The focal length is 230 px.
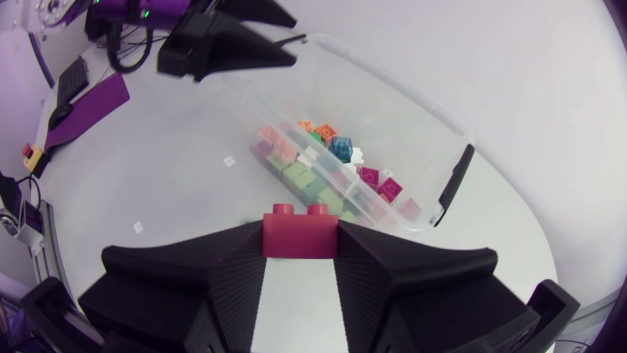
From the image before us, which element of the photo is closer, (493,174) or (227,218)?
(227,218)

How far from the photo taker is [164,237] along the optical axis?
284mm

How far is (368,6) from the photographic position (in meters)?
0.456

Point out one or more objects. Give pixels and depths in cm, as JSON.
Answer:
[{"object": "bin", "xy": [432, 126], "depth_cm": 26.8}, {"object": "red brick", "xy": [300, 234], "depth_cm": 9.7}]

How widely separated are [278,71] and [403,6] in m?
0.379

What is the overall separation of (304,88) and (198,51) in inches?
10.20

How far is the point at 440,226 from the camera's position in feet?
1.167

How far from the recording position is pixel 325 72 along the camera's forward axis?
0.345 m

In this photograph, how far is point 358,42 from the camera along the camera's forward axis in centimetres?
55.5

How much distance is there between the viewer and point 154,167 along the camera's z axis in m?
0.342

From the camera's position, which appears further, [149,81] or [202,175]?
[149,81]

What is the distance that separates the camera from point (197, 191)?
13.11 inches

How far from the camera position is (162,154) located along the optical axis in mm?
359

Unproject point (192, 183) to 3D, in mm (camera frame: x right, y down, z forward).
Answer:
(-199, 14, 339)

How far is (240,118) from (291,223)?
1.257 ft

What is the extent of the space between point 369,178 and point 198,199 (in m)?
0.277

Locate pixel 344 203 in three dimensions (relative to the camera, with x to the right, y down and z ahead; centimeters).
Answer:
(3.1, 2.7, 22.8)

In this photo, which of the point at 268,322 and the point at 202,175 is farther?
the point at 202,175
